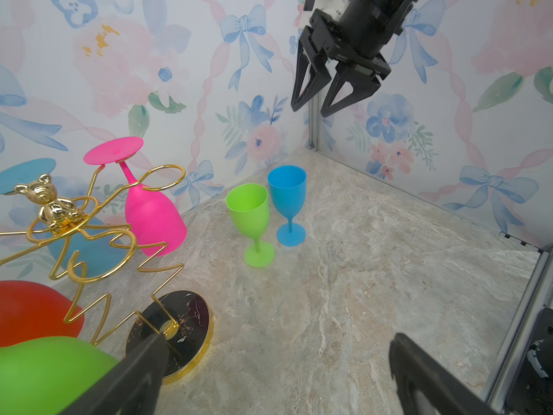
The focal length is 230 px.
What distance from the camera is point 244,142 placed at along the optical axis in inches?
30.31

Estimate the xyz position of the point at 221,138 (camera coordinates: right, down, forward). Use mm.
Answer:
(-168, -193, 712)

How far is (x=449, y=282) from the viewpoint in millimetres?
466

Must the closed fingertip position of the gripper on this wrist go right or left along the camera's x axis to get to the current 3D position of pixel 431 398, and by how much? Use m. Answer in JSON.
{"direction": "right", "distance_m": 0.047}

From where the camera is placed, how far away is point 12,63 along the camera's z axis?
406 millimetres

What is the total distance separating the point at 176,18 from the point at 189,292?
559 millimetres

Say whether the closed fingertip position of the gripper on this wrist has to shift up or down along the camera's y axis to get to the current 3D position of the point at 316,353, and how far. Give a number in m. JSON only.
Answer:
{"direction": "down", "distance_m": 0.183}

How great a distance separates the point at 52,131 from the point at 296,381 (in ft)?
2.087

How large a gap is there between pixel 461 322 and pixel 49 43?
87.1cm

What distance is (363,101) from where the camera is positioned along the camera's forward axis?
29.16 inches

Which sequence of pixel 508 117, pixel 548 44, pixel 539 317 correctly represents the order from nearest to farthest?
pixel 539 317, pixel 548 44, pixel 508 117

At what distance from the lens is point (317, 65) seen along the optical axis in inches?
10.82

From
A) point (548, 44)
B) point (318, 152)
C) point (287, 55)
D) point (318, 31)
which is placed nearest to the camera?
point (318, 31)

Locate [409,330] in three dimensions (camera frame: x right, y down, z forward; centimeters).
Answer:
(23.7, 20.4, 40.7)

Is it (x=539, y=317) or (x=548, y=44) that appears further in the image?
(x=548, y=44)

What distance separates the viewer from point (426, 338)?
39.5 centimetres

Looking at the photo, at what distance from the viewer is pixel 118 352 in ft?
1.399

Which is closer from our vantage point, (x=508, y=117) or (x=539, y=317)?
(x=539, y=317)

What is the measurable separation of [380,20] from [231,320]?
1.574 feet

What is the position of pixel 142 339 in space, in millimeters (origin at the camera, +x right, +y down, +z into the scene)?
(-244, 225, 419)

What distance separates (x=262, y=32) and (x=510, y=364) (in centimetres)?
85.2

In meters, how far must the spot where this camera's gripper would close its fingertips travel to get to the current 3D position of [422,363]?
0.052

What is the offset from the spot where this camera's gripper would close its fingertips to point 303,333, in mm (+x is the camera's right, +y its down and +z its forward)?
(49, 163, 328)

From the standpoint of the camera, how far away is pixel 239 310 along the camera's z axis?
464 mm

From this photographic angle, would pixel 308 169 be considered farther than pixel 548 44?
Yes

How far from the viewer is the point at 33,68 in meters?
0.424

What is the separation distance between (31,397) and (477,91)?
2.690 feet
